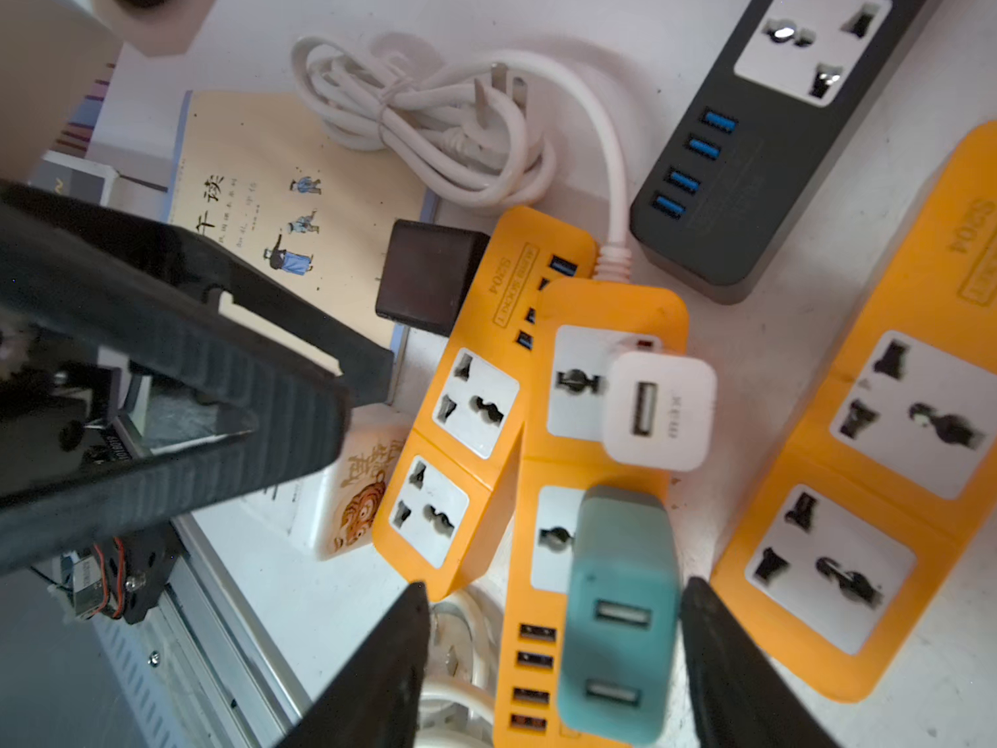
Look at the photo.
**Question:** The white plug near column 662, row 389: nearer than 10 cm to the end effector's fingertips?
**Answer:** yes

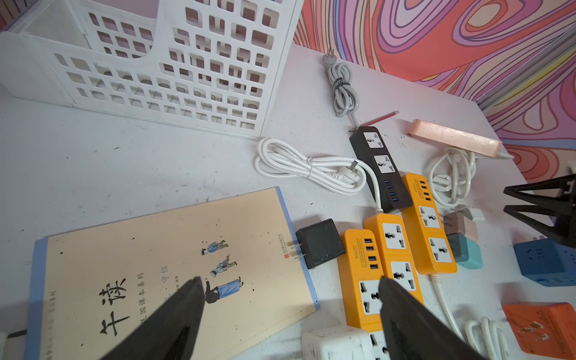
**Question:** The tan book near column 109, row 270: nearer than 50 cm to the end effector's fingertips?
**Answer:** yes

